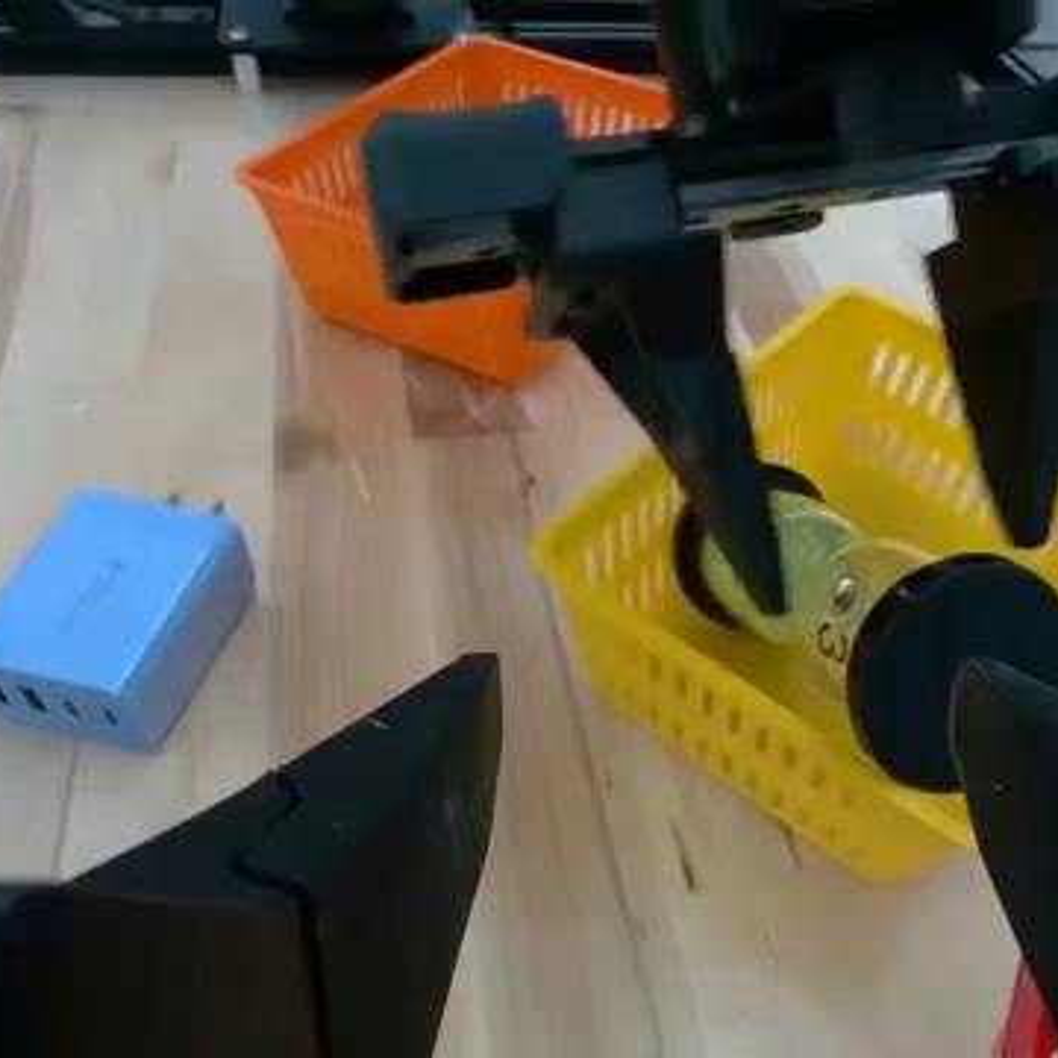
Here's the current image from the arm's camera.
<question>3 centimetres of clearance, enough for the light-blue charger block? True or false?</question>
<answer>false</answer>
<question>How far is the yellow-green sand hourglass from where the picture was taken in centimeters? Number only.</question>
<answer>17.3</answer>
<question>How far is the light-blue charger block from me, looking through this camera in centimeters? Number only.</question>
<answer>22.2</answer>
